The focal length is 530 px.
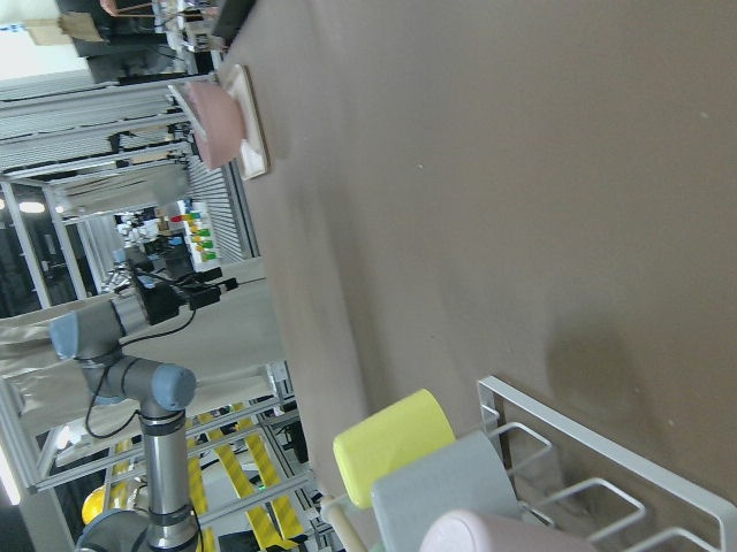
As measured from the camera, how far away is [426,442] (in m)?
0.394

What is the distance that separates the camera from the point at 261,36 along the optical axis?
879 mm

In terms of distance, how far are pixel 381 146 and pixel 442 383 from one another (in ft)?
0.876

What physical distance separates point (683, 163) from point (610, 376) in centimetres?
14.7

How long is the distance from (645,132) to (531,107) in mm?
88

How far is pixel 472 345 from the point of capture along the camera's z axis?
50.1 cm

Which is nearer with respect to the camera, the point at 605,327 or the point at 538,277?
the point at 605,327

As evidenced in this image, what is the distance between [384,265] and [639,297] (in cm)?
37.7

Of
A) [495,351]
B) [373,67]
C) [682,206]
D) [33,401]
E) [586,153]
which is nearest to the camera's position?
[682,206]

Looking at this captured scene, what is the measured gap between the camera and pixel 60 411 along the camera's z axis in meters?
1.877

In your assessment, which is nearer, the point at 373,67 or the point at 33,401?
the point at 373,67

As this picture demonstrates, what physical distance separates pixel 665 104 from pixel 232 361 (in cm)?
196.3

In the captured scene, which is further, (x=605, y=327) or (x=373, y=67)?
(x=373, y=67)

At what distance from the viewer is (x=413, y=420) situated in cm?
40.6

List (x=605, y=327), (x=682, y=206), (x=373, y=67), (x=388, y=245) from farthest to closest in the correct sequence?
(x=388, y=245)
(x=373, y=67)
(x=605, y=327)
(x=682, y=206)

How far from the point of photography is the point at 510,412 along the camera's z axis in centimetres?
46.5

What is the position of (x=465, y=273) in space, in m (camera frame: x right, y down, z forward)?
(0.086, -0.001, 0.477)

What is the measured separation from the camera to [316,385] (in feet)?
4.094

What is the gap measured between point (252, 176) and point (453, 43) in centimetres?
93.3

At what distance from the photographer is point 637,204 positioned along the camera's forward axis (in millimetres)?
288

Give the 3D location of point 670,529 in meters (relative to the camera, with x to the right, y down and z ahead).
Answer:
(0.181, 0.154, 0.319)

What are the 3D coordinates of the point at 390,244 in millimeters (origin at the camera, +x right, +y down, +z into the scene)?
(24, -35, 618)

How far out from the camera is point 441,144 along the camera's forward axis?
1.494ft
